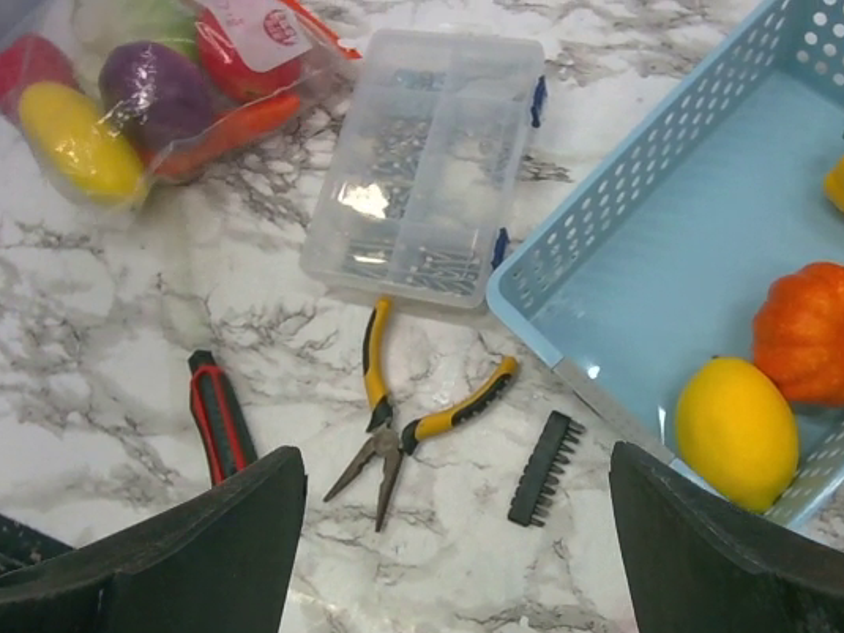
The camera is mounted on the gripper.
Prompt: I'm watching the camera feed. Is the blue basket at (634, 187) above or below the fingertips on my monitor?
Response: Above.

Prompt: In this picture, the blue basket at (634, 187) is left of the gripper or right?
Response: Right.

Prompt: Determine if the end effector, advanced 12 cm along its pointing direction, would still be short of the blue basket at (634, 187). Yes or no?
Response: Yes.

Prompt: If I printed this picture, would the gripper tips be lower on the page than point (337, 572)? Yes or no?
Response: No.

